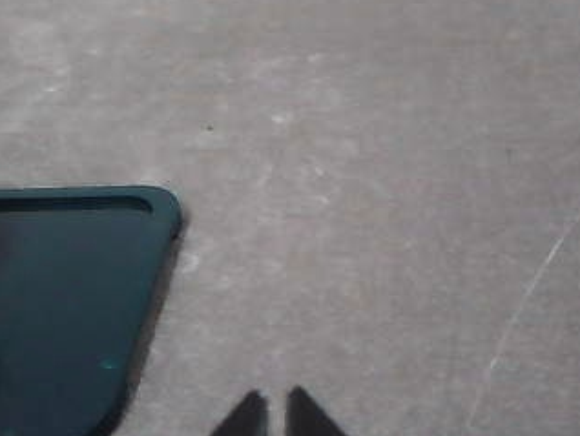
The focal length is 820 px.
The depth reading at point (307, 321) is 0.312 m.
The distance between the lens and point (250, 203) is 0.383 m.
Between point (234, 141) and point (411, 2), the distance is 0.227 m.
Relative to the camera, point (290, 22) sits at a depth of 0.575 m.
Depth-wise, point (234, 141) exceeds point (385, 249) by 0.089 m.
